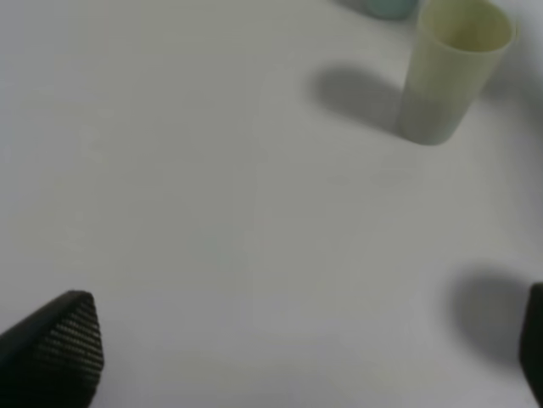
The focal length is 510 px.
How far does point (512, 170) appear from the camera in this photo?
0.388 metres

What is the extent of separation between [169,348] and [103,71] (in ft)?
0.869

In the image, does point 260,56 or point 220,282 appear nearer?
point 220,282

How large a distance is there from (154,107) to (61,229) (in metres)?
0.131

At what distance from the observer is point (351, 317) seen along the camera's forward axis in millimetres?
306

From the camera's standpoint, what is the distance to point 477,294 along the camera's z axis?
0.319 m

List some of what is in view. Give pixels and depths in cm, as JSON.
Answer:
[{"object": "pale green cup", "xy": [445, 71], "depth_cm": 33.7}]

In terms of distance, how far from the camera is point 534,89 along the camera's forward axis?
0.452 meters

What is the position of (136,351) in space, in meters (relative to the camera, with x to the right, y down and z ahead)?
(-0.074, 0.083, 0.288)

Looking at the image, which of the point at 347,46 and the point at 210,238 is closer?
the point at 210,238

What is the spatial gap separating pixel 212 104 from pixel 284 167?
0.296 feet

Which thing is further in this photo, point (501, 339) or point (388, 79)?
point (388, 79)

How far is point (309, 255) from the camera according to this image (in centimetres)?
33.3

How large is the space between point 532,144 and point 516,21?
0.181 m

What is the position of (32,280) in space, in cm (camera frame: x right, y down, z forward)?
(-14.4, 4.8, 31.5)

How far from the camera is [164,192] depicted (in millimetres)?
363

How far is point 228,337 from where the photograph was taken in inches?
11.62

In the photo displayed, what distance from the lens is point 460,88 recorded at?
346mm
